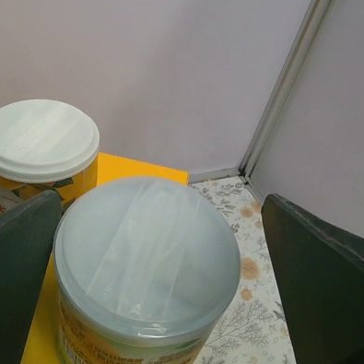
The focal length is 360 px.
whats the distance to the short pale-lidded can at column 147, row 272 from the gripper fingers About 3.0cm.
